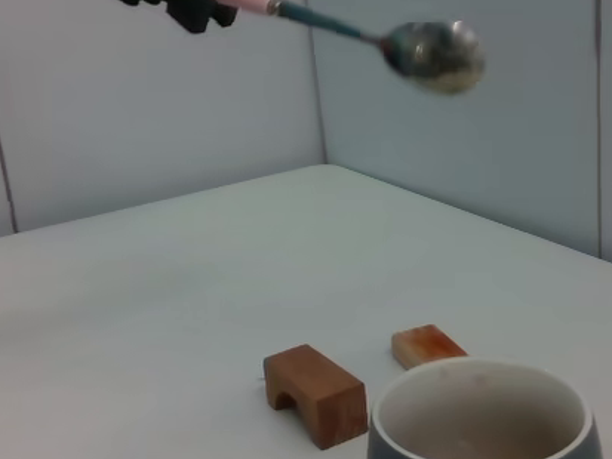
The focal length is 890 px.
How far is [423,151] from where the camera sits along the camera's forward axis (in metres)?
0.85

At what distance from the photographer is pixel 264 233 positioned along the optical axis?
808 millimetres

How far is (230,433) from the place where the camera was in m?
0.49

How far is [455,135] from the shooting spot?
0.80m

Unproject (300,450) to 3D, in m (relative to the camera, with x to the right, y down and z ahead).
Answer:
(-0.003, 0.114, 0.472)

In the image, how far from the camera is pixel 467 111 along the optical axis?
77.0 centimetres

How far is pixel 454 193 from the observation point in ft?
2.69

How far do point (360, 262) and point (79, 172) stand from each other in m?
0.34

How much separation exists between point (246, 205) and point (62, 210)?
0.18 meters

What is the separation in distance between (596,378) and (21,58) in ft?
1.97

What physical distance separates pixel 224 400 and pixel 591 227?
0.32 metres

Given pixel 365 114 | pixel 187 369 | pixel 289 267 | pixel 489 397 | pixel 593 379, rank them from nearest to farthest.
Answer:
pixel 489 397 < pixel 593 379 < pixel 187 369 < pixel 289 267 < pixel 365 114

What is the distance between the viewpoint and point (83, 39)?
0.87 m

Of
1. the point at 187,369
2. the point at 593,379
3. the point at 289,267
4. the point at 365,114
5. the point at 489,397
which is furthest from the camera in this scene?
the point at 365,114

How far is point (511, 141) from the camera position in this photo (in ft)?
2.39

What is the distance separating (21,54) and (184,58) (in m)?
0.16

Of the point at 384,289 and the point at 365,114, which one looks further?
the point at 365,114

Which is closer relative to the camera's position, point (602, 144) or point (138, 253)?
point (602, 144)

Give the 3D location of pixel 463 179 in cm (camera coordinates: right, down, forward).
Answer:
(14.2, -4.5, 80.2)

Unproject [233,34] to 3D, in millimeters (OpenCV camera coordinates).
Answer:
(-76, -204, 936)

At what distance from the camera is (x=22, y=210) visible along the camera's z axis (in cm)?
89.0

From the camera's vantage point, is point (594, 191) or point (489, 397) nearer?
point (489, 397)

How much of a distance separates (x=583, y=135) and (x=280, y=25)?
40.9 cm
